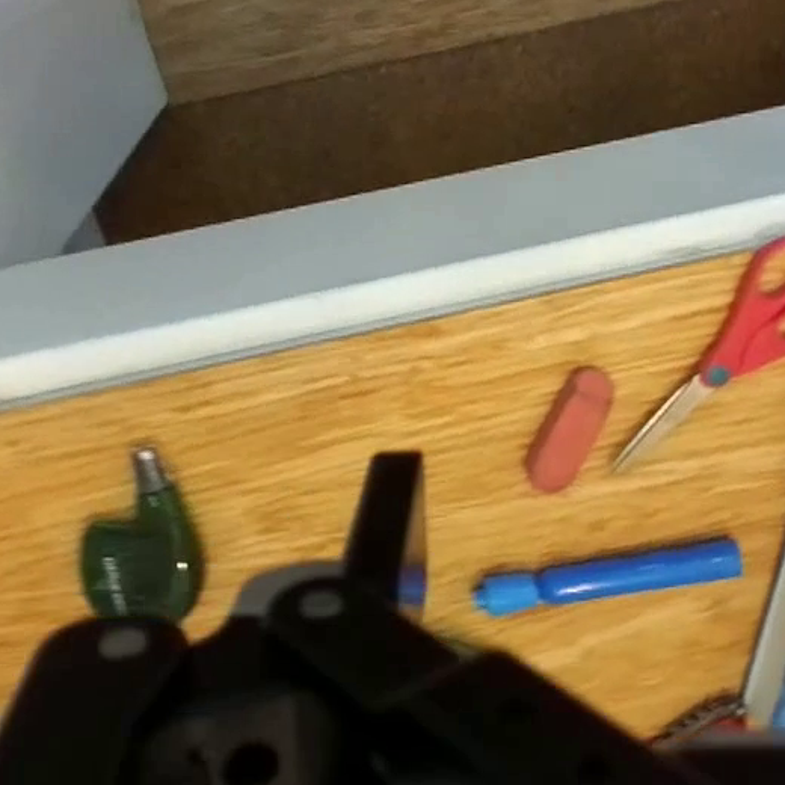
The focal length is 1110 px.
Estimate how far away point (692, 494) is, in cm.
51.0
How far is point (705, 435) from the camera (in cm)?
49.8
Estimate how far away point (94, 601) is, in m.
0.46
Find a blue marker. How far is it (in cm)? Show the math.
Position in the image: (692, 563)
Endpoints: (474, 598), (739, 555)
Apparent size = √((739 - 474)² + (598 - 555)²) = 268 px
Actual size ≈ 12.4 cm
Distance = focal length · actual size / apparent size = 1110 · 12.4 / 268 = 51.4 cm
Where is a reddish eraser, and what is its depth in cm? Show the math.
Position in the image: (571, 427)
Endpoints: (539, 489), (601, 370)
Apparent size = √((601 - 539)² + (489 - 370)²) = 134 px
Actual size ≈ 5.9 cm
Distance = focal length · actual size / apparent size = 1110 · 5.9 / 134 = 48.9 cm
